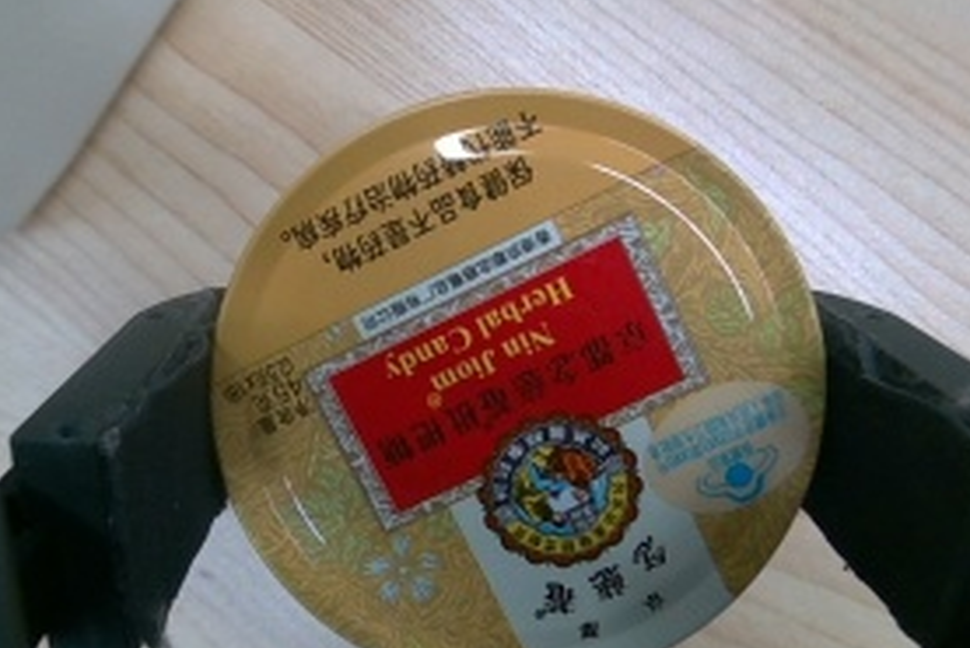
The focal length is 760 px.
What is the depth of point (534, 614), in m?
0.083
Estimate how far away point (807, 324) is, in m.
0.080
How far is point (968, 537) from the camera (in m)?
0.066
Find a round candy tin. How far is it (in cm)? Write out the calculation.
Pixel: (520, 390)
Opposite edges: (215, 388), (821, 388)
Size in pixels = 821 - 215 = 606 px
Actual size ≈ 6.5 cm
Distance = focal length * actual size / size in pixels = 760 * 6.5 / 606 = 8.2 cm
